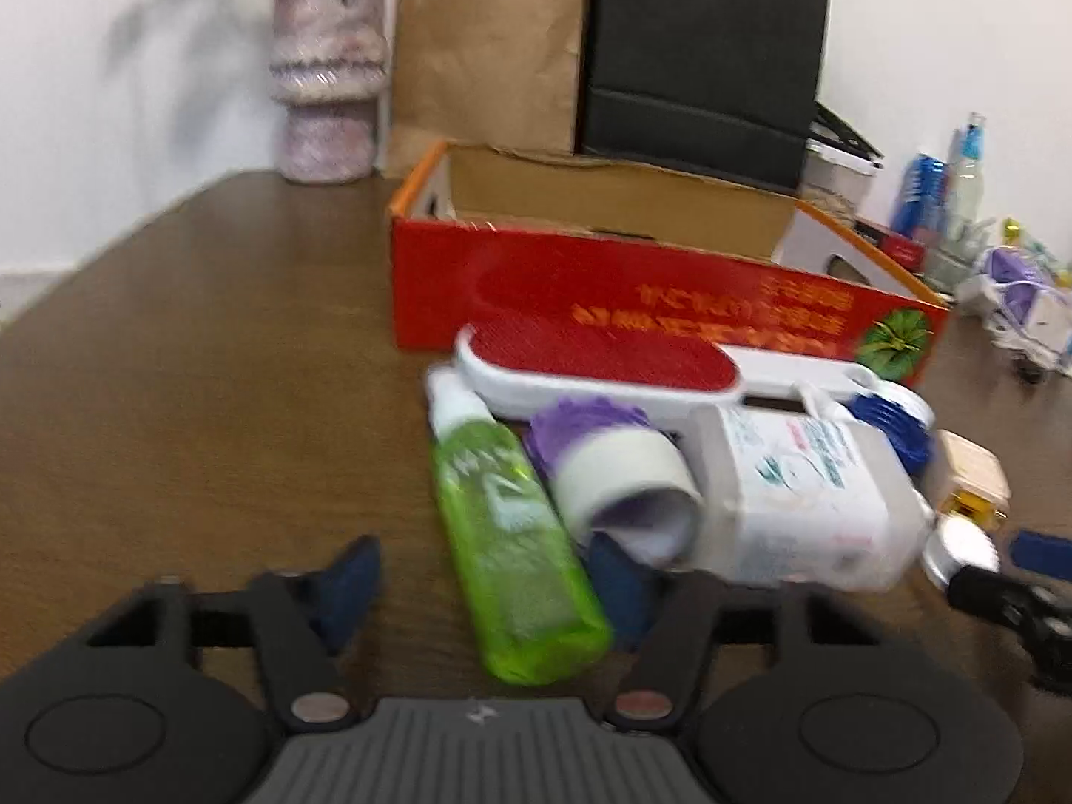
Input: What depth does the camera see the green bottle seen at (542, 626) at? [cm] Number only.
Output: 12.7
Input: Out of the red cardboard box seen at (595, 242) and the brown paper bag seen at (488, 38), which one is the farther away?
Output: brown paper bag
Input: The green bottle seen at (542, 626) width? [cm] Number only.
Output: 3.0
